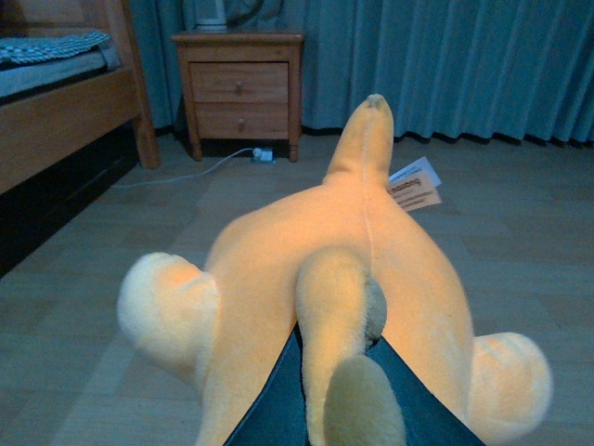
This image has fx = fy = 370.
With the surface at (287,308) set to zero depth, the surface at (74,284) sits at 32 inches.
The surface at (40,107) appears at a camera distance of 37 inches.
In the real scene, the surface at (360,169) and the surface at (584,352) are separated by 34 inches, point to point.
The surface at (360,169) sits 7 inches from the camera.
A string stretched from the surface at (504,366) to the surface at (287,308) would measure 4 inches.
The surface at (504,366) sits 6 inches from the camera.
